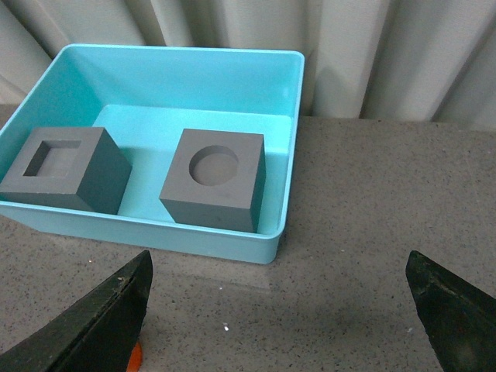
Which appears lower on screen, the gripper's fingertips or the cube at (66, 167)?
The gripper's fingertips.
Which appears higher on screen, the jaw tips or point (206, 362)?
The jaw tips.
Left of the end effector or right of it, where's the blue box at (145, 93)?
Left.
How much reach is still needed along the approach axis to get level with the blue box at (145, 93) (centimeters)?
38.6 cm.
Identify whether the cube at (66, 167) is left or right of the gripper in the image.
Left.
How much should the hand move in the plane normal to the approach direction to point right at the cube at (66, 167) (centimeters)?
Left by 21.2 cm, down by 7.9 cm.
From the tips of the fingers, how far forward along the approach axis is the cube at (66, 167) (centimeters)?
23.2 cm.
